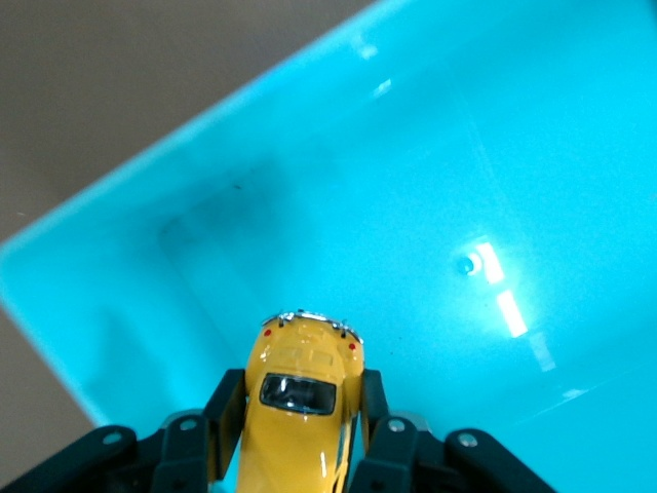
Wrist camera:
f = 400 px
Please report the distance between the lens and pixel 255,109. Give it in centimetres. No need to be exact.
~14 centimetres

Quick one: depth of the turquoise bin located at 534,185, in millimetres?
~223 millimetres

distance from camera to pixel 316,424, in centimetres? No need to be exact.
~14 centimetres

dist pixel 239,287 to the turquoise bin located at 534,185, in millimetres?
~180 millimetres

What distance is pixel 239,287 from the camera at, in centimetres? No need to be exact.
~24 centimetres

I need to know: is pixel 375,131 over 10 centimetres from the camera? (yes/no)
yes

